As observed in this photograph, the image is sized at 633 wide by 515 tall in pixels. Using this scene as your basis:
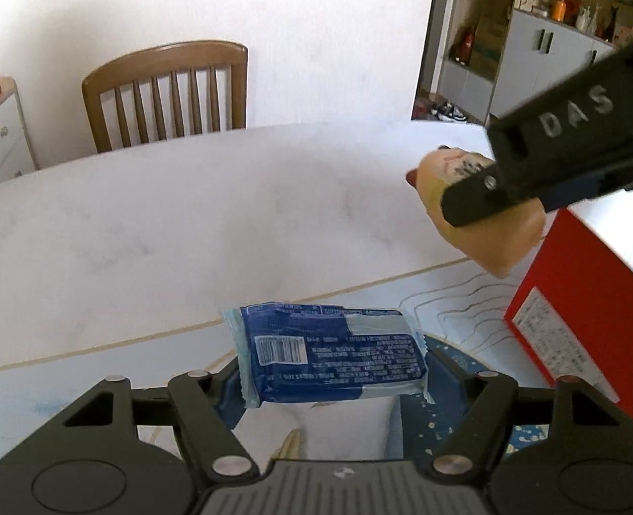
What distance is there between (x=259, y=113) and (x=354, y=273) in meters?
0.95

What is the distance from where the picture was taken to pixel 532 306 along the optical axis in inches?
9.00

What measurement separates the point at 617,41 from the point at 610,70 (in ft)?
7.72

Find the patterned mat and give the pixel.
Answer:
[452, 322]

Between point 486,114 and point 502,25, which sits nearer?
point 502,25

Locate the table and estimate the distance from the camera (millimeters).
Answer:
(195, 210), 344 millimeters

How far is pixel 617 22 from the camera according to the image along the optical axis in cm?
130.7

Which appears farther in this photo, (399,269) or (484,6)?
(484,6)

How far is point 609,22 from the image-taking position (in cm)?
139.1

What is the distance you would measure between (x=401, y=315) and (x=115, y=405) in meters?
0.12

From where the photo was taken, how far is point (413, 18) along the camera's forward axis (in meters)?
1.02

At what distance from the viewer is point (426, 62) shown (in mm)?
2731

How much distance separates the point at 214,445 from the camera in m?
0.07

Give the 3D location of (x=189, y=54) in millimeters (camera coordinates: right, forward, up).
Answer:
(-345, 853, 536)

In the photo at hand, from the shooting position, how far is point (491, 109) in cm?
231.7

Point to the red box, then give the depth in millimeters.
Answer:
(613, 322), 164 millimeters

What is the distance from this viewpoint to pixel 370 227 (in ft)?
1.10

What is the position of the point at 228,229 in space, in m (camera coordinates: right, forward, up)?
(-0.078, 0.326, 0.025)

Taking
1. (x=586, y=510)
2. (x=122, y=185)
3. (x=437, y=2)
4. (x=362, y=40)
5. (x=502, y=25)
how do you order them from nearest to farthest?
(x=586, y=510), (x=122, y=185), (x=362, y=40), (x=502, y=25), (x=437, y=2)

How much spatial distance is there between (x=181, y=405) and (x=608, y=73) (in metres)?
0.13
